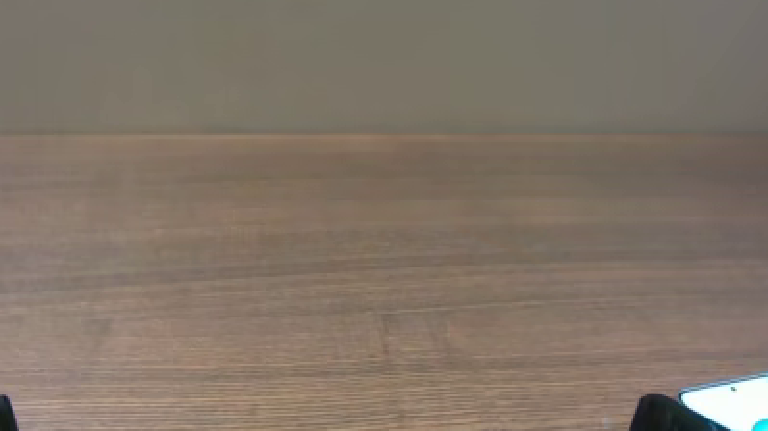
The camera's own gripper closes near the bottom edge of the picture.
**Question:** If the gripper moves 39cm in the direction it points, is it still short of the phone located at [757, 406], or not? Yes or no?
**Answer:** No.

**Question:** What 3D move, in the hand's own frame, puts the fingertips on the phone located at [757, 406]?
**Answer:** Right by 219mm, down by 159mm and forward by 169mm.

